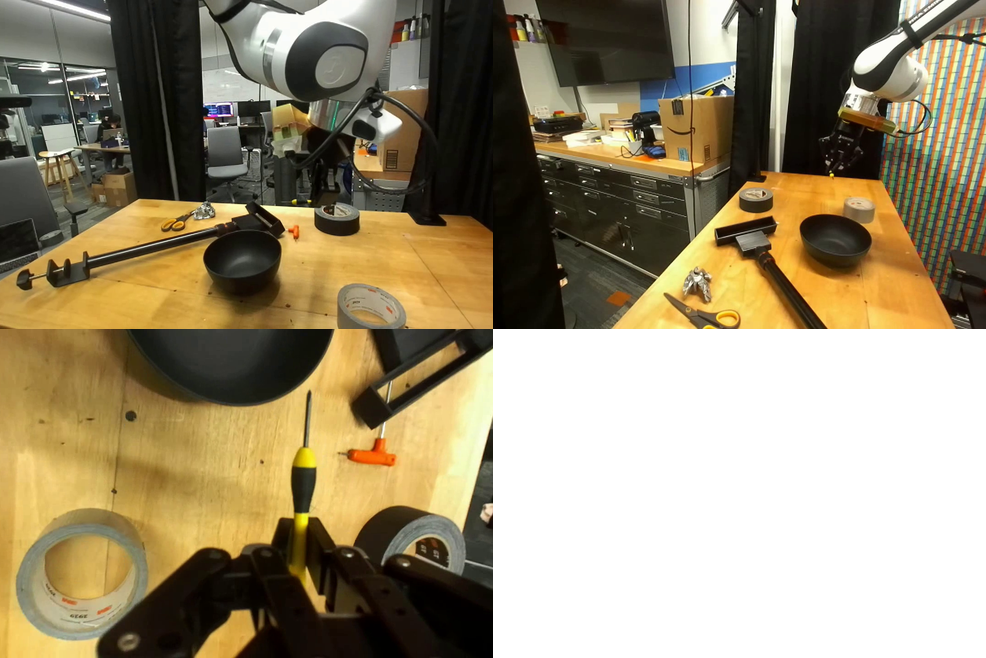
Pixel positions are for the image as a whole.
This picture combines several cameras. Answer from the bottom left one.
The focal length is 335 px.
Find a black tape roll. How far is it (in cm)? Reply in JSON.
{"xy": [392, 531], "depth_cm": 37.1}
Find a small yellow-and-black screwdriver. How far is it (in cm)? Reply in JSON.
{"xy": [303, 487], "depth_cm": 15.6}
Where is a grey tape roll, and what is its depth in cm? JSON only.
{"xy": [29, 571], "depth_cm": 24.9}
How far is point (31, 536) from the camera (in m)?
0.290
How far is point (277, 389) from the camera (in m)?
0.273
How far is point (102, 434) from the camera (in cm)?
29.3
